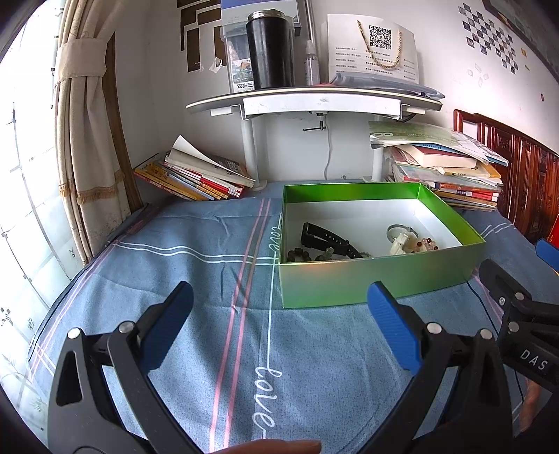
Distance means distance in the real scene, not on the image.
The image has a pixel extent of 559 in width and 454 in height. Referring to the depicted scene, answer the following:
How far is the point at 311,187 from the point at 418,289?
24.0 cm

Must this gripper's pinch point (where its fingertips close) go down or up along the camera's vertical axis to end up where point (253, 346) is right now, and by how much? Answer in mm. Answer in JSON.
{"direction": "down", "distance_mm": 96}

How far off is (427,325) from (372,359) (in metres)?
0.147

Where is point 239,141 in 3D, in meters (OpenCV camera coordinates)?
(-0.113, -0.231, 0.581)

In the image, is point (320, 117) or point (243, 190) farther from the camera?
point (243, 190)

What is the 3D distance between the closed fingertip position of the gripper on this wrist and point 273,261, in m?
0.185

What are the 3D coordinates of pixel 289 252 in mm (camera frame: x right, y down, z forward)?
(15, 45, 311)

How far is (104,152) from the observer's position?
0.331 metres

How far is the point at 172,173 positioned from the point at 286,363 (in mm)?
482

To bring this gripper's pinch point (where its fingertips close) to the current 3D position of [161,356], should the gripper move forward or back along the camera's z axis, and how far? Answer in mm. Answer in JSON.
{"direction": "back", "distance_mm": 64}

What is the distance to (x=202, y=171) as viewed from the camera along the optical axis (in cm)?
44.9

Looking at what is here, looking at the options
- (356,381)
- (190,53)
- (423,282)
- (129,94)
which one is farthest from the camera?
(190,53)

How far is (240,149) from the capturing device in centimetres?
59.4

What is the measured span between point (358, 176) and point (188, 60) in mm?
629

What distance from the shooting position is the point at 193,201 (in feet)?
1.672

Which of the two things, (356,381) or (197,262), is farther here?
(197,262)

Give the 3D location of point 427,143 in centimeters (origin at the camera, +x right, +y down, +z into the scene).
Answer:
(28.7, -15.1, 32.3)

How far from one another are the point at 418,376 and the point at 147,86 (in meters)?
0.772

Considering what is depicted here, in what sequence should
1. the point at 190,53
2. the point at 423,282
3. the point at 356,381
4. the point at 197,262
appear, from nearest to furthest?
the point at 356,381, the point at 423,282, the point at 197,262, the point at 190,53

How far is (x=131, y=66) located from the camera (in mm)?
377

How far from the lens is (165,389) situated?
14.2 cm

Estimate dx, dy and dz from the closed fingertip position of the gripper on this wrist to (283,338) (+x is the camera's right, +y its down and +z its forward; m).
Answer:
(0.004, 0.088, 0.073)

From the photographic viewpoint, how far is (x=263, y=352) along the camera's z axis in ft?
0.622

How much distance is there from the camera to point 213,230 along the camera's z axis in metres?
0.401

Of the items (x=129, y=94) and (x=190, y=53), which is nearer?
(x=129, y=94)

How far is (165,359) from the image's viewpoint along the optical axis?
0.176 meters

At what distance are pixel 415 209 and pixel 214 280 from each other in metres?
0.396
